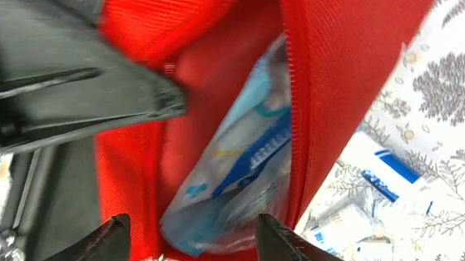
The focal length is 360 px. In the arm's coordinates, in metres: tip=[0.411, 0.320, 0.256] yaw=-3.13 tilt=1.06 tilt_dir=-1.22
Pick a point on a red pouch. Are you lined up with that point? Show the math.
Red pouch: at (195, 24)
Where the gripper would land if lowered straight down: (223, 220)
Gap right in the picture ≈ 0.028 m, after correcting for the viewing angle (in raw pixels, the point is left of the landing spot)
Gap up in the picture ≈ 0.058 m
Picture right, in the arm's axes = (cos(yaw), sin(yaw)) = (cos(-3.13), sin(-3.13)) = (-1.000, -0.012)
Picture up, in the arm's axes = (-sin(yaw), cos(yaw)) = (0.012, -1.000)
Move = gap right × picture right + gap up × picture up = 0.028 × (-1.000, -0.012) + 0.058 × (0.012, -1.000) = (-0.027, -0.058) m
Target = tip + move = (0.411, 0.320) + (-0.027, -0.058) = (0.384, 0.262) m
Length of the move = √((-0.027)² + (-0.058)²) = 0.064 m
Lined up (within 0.02 m)? 0.064 ≥ 0.02, so no
